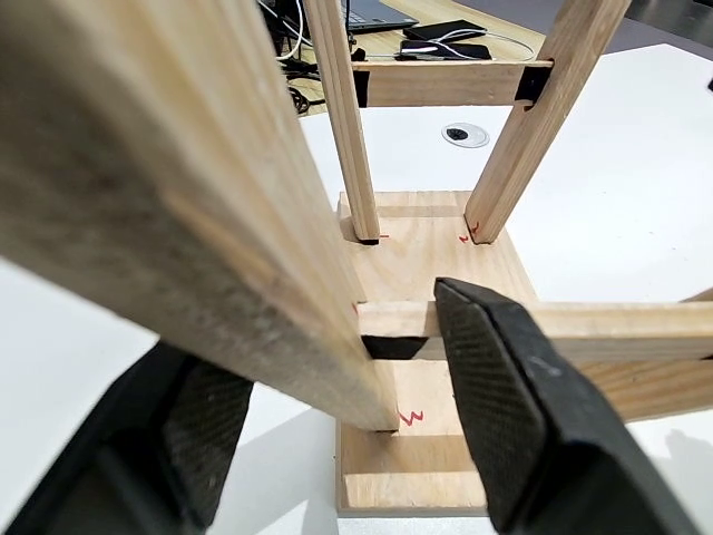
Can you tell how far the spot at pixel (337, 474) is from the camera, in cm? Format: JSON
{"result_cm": 17.9}
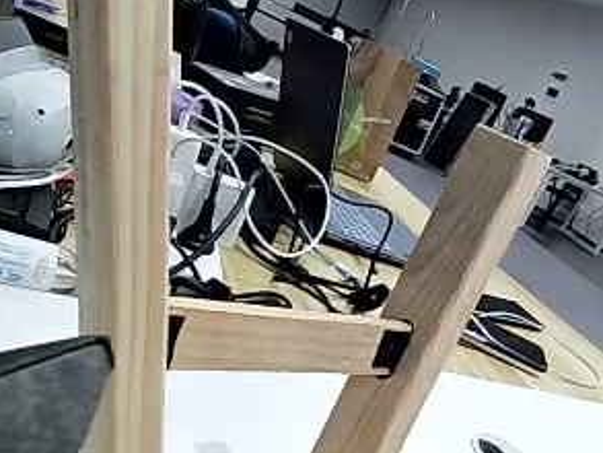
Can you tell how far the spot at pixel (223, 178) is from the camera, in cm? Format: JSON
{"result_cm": 59.5}
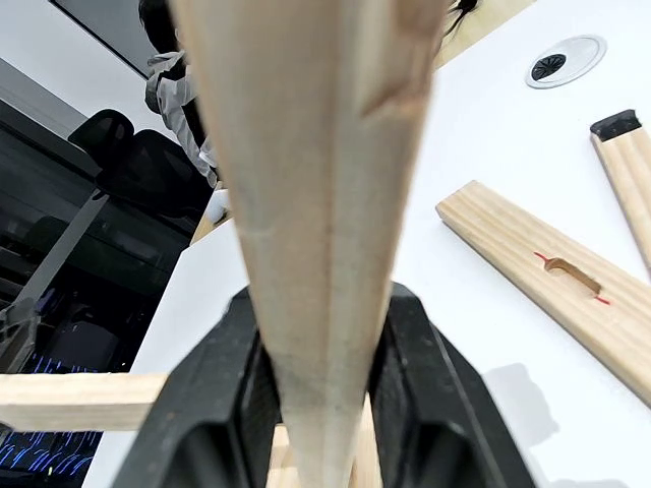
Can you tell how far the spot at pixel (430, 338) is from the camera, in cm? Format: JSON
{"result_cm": 6.4}
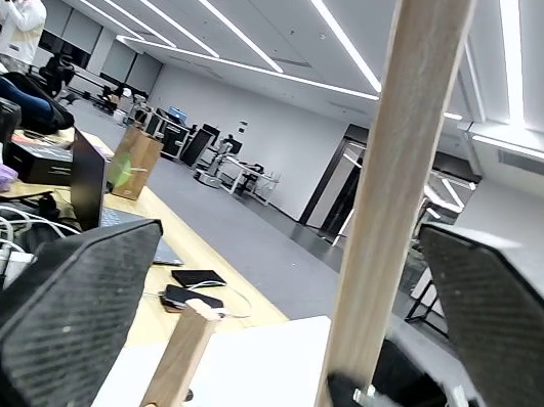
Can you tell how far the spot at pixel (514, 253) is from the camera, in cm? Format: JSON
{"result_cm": 6.1}
